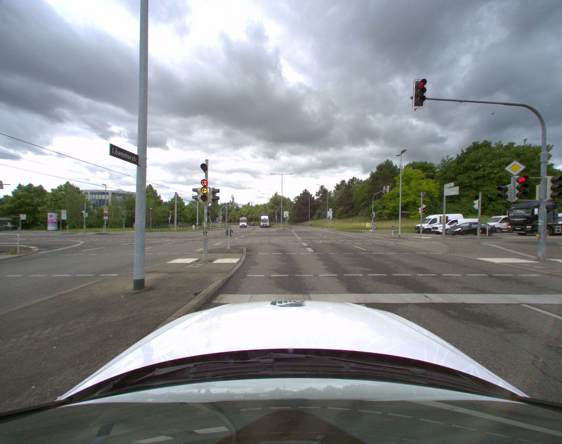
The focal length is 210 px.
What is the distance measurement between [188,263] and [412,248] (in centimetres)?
1115

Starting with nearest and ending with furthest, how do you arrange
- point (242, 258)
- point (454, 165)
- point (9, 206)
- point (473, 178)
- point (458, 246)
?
1. point (242, 258)
2. point (458, 246)
3. point (473, 178)
4. point (454, 165)
5. point (9, 206)

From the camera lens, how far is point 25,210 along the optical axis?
51.7 metres

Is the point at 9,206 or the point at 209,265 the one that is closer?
the point at 209,265

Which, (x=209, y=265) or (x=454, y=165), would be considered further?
(x=454, y=165)

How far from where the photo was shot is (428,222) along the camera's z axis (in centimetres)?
2876

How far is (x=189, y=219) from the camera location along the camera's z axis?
7745 cm

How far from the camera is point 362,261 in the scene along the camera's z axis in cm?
786

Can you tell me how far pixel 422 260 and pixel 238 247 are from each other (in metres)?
8.72

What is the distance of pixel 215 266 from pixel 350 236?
18005mm

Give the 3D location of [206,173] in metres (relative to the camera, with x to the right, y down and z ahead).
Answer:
(-3.03, -1.79, 8.11)

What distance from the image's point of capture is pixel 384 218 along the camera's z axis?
47864mm

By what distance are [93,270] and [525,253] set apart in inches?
680

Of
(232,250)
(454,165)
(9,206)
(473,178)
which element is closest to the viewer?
(232,250)

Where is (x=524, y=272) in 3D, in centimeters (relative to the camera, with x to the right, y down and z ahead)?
(703, 149, 617)

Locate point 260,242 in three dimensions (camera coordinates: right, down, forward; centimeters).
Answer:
(-189, 161, 1603)

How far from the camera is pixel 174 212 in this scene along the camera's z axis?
68.6 meters

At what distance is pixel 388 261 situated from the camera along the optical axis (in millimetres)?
7869

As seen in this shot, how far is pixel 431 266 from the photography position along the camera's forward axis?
6982 millimetres

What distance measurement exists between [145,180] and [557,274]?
10.8 m

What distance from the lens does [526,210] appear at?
23.0 meters

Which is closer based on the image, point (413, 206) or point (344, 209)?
point (413, 206)

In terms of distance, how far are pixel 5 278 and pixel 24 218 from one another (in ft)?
193
